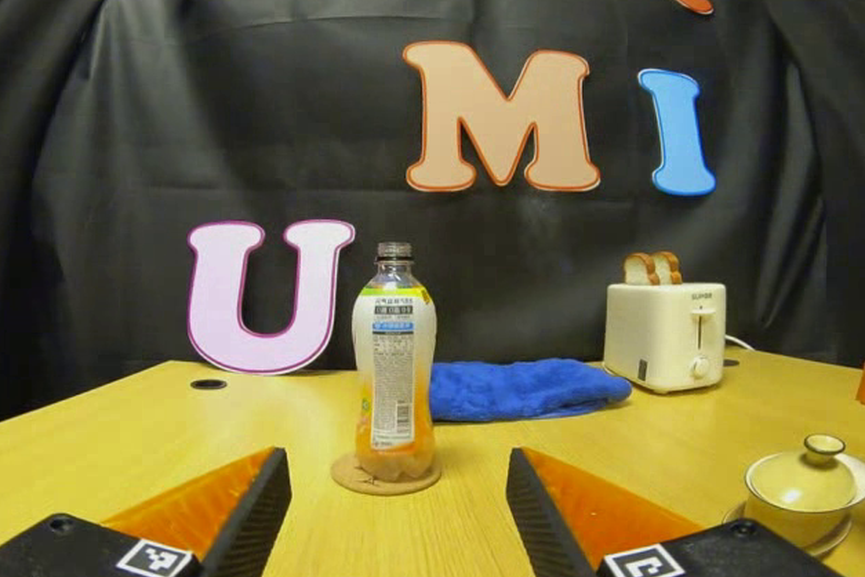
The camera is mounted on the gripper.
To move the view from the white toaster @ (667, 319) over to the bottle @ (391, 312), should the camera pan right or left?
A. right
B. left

B

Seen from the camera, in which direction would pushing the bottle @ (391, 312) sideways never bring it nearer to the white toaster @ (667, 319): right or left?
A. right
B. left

B

